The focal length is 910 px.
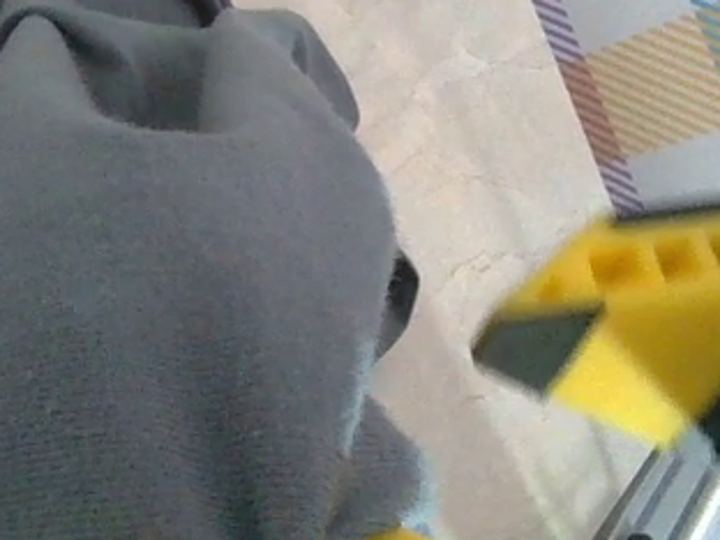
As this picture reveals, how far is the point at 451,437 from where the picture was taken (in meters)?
0.47

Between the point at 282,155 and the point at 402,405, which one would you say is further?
the point at 402,405

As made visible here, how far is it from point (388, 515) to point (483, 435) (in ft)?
1.37

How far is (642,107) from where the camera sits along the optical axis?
0.70 metres

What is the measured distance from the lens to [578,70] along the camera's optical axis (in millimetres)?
718

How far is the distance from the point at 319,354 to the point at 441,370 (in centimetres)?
39.4

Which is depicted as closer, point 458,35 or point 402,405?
point 402,405

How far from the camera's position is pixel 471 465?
0.47 meters

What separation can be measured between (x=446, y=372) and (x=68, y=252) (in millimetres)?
397

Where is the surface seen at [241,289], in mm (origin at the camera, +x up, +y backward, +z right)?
(-2, -86, -11)

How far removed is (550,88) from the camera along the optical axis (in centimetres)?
62.8

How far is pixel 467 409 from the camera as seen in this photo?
0.48 meters

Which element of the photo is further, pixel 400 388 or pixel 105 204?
pixel 400 388

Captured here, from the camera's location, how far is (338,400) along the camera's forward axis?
0.268ft

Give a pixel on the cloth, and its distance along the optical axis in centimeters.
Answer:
(84,255), 8.9 centimeters

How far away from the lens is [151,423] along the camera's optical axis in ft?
0.26

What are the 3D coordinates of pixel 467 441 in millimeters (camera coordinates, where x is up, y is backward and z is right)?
(-87, -477, 54)
